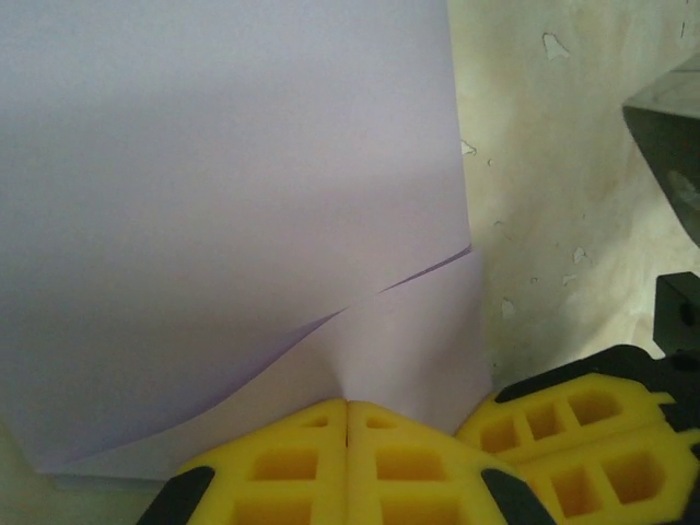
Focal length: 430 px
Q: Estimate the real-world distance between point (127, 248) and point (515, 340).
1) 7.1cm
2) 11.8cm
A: 2)
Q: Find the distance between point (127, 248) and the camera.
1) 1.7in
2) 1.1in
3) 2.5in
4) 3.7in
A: 3)
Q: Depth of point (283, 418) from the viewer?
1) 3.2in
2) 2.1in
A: 1)
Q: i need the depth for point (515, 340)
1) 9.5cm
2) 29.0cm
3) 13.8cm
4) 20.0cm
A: 3)
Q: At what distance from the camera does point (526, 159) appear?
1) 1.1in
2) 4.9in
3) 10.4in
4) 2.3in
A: 2)
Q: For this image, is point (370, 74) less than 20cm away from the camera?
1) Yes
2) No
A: 1)
